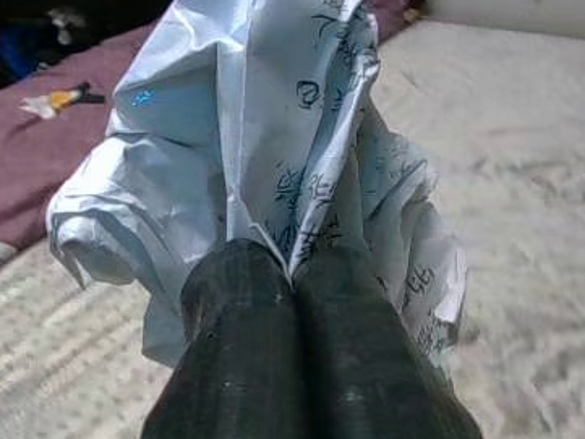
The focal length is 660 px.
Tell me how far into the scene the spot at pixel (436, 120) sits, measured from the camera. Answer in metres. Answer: about 0.910 m
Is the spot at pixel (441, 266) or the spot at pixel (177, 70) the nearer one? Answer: the spot at pixel (177, 70)
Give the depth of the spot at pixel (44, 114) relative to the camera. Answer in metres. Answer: about 0.918 m
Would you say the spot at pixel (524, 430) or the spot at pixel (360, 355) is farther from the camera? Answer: the spot at pixel (524, 430)
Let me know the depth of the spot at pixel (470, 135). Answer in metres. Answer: about 0.871 m
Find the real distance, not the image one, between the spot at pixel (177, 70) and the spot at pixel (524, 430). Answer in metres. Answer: about 0.444 m
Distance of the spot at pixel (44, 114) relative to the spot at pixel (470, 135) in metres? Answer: about 0.584 m
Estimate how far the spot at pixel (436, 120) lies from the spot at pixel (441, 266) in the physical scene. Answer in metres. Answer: about 0.808 m
